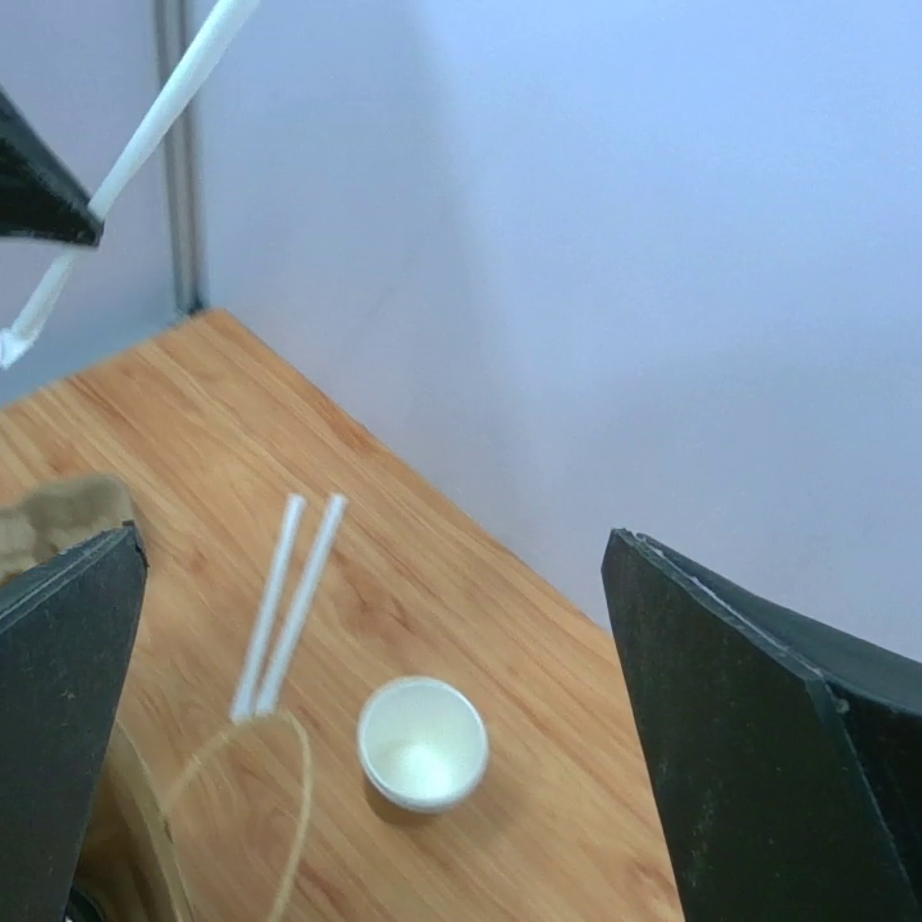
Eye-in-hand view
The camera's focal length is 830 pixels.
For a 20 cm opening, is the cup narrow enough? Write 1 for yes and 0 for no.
1
